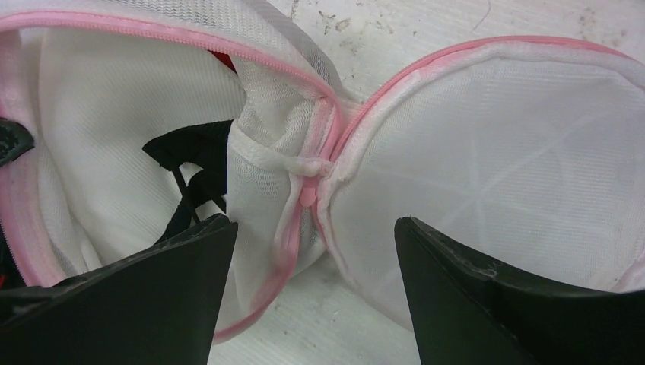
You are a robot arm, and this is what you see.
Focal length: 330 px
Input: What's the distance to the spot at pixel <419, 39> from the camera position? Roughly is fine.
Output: 8 in
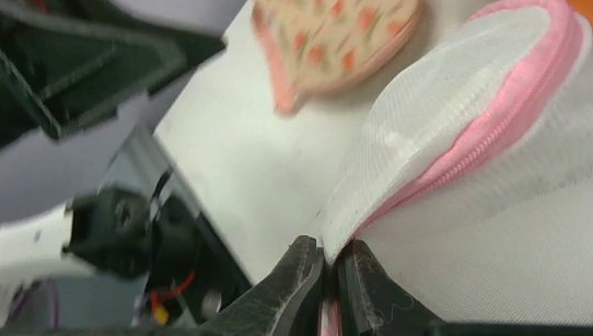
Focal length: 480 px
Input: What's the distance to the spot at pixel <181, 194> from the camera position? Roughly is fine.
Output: 26 in
